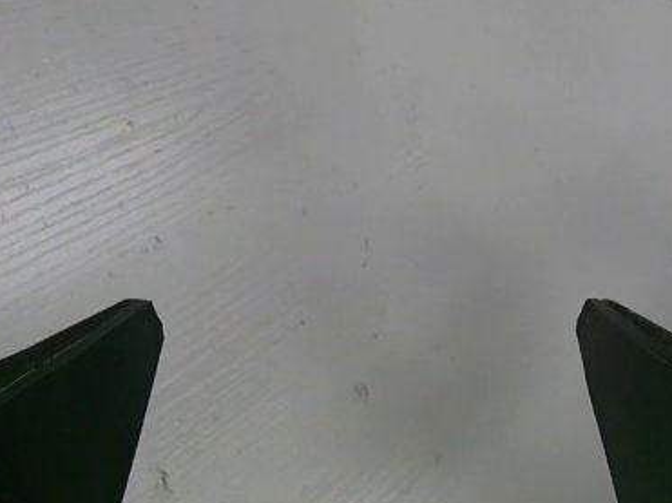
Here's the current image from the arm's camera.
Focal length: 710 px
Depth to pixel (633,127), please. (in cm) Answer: 47.3 centimetres
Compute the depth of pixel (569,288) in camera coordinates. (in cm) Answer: 39.0 centimetres
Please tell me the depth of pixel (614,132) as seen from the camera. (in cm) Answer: 46.0 centimetres
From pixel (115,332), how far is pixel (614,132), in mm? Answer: 410 millimetres
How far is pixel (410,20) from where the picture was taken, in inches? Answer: 15.6 inches
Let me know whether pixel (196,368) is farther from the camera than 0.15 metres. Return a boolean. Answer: True
